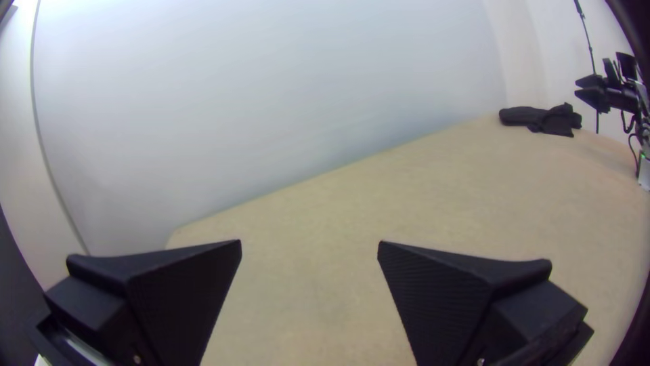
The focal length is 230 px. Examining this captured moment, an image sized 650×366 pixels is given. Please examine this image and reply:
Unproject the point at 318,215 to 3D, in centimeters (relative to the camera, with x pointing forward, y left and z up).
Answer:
(35.9, -1.5, -4.3)

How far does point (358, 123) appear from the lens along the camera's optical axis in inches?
24.49

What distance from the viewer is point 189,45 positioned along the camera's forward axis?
43.3 cm

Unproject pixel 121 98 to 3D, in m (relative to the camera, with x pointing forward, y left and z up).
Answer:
(0.414, 0.470, 0.223)

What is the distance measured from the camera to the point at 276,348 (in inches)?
6.65

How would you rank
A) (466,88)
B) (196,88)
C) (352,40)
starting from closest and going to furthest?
(196,88) < (352,40) < (466,88)

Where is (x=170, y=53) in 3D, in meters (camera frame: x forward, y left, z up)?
(0.424, 0.333, 0.325)

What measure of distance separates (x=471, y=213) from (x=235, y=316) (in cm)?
30.8

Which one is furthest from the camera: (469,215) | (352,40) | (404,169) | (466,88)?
(466,88)

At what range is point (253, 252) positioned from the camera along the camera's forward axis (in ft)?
1.027

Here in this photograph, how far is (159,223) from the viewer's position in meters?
0.531

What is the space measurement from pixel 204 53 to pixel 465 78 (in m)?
0.912

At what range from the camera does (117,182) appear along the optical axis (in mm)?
467

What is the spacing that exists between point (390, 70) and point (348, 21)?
19.2 cm

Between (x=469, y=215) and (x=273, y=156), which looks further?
(x=273, y=156)

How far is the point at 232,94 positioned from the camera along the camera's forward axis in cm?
50.4

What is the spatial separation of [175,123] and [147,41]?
0.244 metres

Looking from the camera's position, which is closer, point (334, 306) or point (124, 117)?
point (334, 306)

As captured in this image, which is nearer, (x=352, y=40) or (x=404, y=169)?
(x=404, y=169)

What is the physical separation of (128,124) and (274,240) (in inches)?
18.82

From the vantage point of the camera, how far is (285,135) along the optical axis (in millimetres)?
573

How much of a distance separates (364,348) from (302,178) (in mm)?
495

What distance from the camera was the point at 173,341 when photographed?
5.1 centimetres
